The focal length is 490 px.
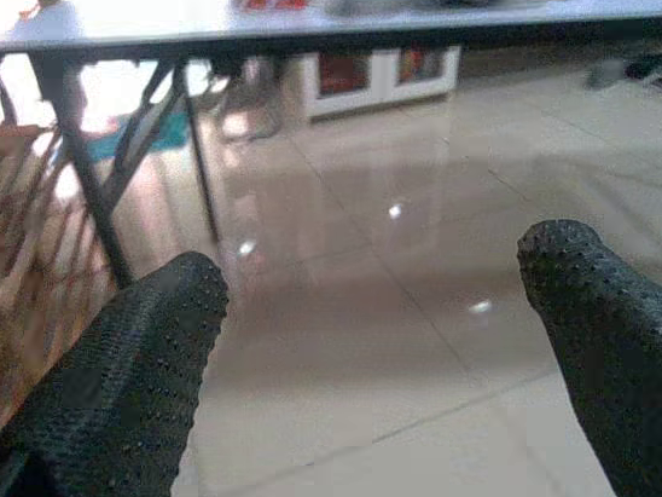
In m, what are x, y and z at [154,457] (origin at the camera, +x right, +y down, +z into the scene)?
(-0.025, 0.029, 0.070)

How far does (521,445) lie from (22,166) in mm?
970

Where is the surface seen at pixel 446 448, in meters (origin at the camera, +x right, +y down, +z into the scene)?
(0.199, 0.344, 0.861)

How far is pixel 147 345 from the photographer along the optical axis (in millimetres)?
71

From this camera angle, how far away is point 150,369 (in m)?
0.070

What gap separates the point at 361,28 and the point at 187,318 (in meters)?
0.482

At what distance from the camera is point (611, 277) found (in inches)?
3.11

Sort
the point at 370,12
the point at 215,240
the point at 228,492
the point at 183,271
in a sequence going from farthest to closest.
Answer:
the point at 215,240 > the point at 228,492 > the point at 370,12 > the point at 183,271

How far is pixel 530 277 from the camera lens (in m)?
0.102

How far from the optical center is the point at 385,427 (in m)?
0.896

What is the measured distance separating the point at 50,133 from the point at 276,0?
22.53 inches

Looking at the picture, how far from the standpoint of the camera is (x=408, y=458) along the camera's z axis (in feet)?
2.796

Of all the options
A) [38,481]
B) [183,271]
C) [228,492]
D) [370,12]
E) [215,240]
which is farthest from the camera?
[215,240]

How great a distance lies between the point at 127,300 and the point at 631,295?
0.252 feet

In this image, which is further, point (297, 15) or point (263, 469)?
point (263, 469)

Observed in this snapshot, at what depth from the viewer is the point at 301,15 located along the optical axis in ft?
1.786

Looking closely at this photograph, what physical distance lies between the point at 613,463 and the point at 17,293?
2.100 ft

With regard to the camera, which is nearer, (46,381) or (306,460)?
(46,381)

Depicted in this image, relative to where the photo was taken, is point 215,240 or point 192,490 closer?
point 192,490

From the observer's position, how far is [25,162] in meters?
0.840

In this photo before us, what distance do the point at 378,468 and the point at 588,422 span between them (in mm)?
838

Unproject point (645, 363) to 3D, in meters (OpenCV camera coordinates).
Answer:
(0.042, 0.015, 0.065)

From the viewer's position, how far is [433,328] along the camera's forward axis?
3.495ft
